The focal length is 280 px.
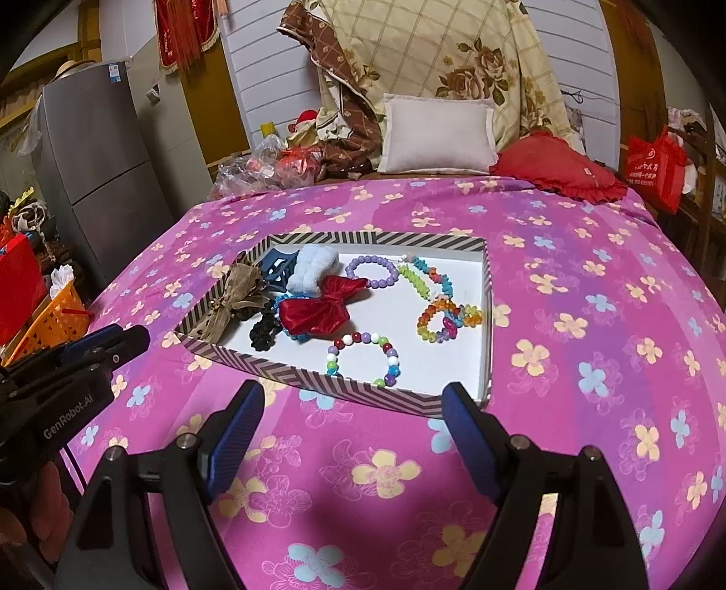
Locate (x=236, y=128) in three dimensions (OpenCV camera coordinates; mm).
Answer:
(-575, -921, 1097)

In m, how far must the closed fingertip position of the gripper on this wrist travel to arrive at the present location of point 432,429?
0.10

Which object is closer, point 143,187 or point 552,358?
point 552,358

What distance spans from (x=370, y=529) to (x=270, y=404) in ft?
0.46

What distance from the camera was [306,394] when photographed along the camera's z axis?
23.6cm

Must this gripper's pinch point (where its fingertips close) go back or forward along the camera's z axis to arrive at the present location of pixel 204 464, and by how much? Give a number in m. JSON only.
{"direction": "back", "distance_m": 0.063}

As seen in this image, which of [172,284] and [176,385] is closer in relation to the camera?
[176,385]

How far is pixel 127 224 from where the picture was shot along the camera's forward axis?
39.97 inches

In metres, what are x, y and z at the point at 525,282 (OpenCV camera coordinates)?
(0.213, -0.035, 0.288)

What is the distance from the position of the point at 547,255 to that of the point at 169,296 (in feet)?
2.06

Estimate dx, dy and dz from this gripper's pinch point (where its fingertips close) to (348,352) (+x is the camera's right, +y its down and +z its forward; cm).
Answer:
(-0.3, 0.3, 13.4)

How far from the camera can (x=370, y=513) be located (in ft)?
0.49

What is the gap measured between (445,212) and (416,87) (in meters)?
0.74

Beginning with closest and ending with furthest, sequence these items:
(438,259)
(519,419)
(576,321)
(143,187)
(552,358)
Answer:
(519,419), (552,358), (576,321), (438,259), (143,187)

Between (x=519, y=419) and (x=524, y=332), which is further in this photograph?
(x=524, y=332)

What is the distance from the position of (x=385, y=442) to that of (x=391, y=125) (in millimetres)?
1024

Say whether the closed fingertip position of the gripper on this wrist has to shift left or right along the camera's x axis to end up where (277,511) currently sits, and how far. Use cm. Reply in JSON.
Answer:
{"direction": "left", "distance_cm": 5.4}

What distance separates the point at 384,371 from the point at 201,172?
168.5 cm

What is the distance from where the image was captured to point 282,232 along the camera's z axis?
526 millimetres

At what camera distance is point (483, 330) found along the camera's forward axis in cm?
24.6

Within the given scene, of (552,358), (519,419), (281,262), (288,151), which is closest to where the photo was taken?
(519,419)

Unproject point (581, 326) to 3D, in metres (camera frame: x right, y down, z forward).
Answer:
(0.246, 0.017, 0.219)

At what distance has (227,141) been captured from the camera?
1.15 meters

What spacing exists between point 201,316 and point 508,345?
0.35 m

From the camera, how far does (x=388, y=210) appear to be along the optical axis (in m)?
0.47

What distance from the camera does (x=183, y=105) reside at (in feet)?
3.45

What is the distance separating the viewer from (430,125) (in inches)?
30.28
